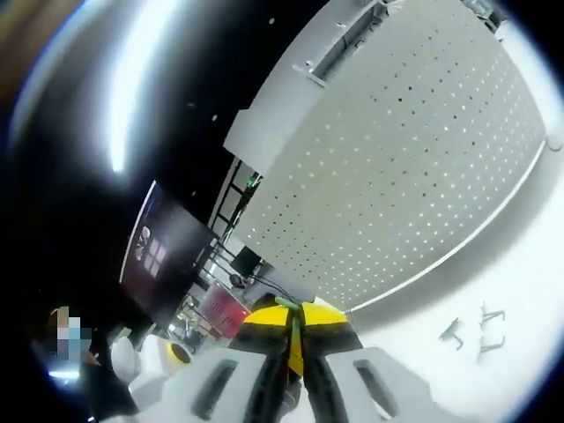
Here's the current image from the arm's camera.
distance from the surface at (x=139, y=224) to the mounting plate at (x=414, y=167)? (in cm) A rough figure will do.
88 cm.
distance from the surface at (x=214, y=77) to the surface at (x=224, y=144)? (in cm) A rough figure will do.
143 cm.
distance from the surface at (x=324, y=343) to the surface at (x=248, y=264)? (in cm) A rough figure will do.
298 cm.
